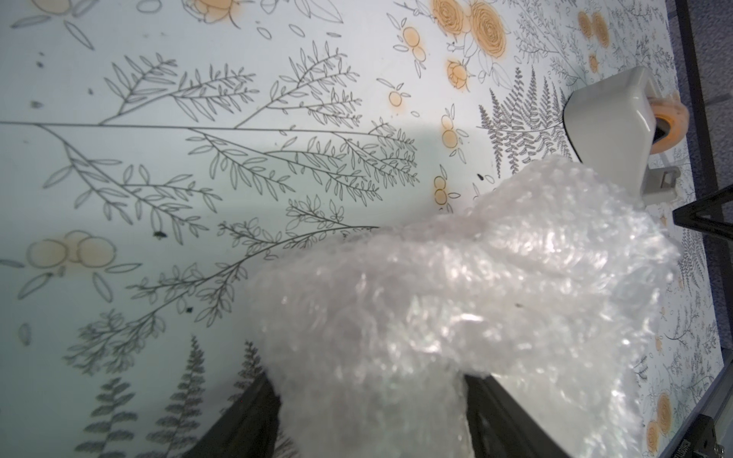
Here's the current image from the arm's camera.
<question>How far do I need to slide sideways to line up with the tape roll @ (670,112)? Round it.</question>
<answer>24 centimetres to the right.</answer>
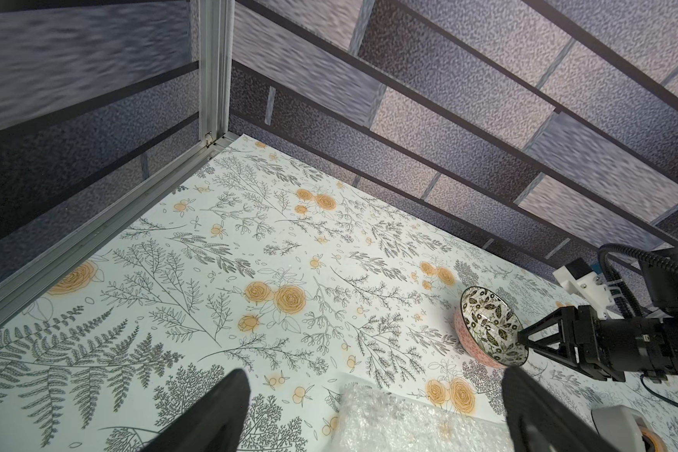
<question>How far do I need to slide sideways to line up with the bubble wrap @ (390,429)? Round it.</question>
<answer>2 centimetres to the right.</answer>
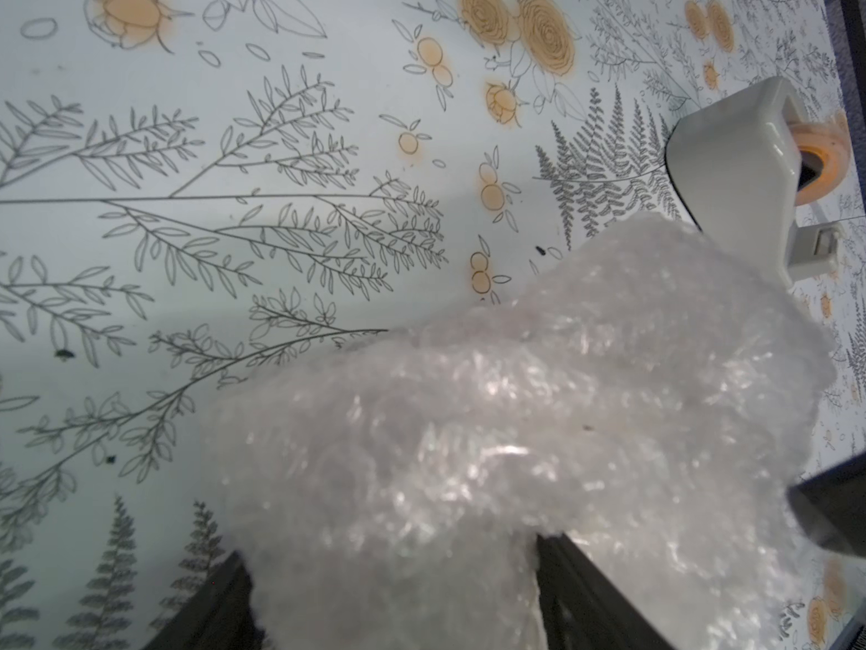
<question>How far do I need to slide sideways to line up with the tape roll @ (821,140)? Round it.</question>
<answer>22 centimetres to the right.</answer>
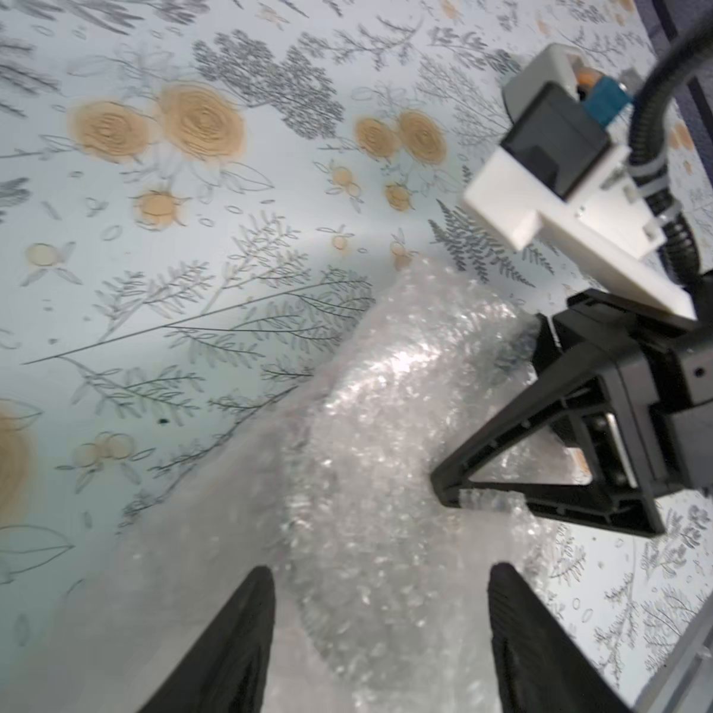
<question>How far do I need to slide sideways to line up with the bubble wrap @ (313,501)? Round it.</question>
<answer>2 centimetres to the left.</answer>
